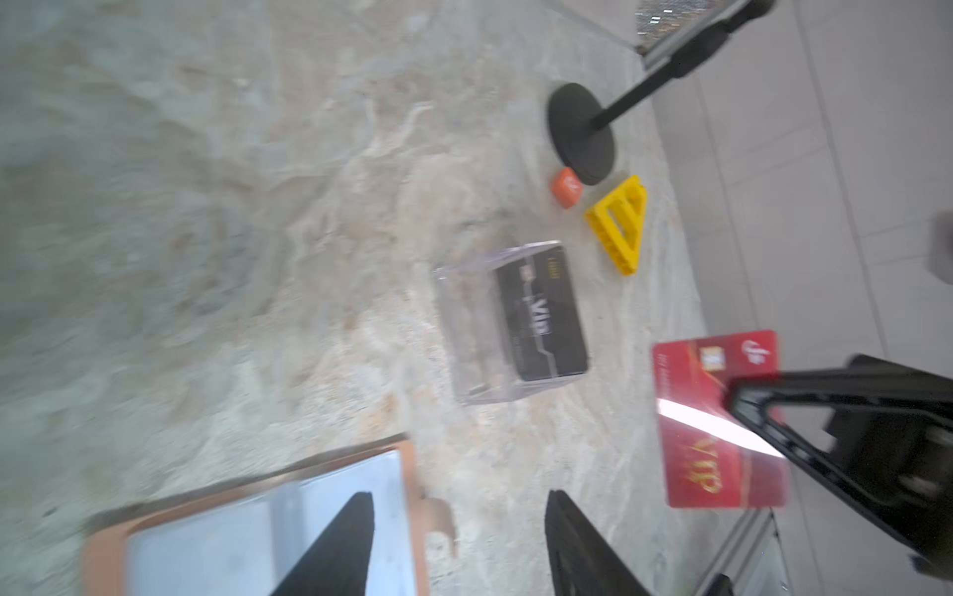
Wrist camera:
Q: If the black credit card seen at (541, 314) and the red credit card seen at (722, 417) traded places, would the red credit card seen at (722, 417) then be on the left or right of the black credit card seen at (541, 314) in the photo?
A) right
B) left
A: B
Q: A horizontal line sweeps down the photo from the top edge. Which of the black credit card seen at (541, 314) or the small orange tile seen at (566, 187) does it touch first?
A) the small orange tile
B) the black credit card
A: A
Q: Is `depth(the small orange tile seen at (566, 187)) - depth(the red credit card seen at (722, 417))` negative or positive?
A) positive
B) negative
A: A
Q: If things can only be pushed leftward in the camera's view, which of the red credit card seen at (722, 417) or the black credit card seen at (541, 314) should be pushed to widen the gap between them?
A) the black credit card
B) the red credit card
A: A
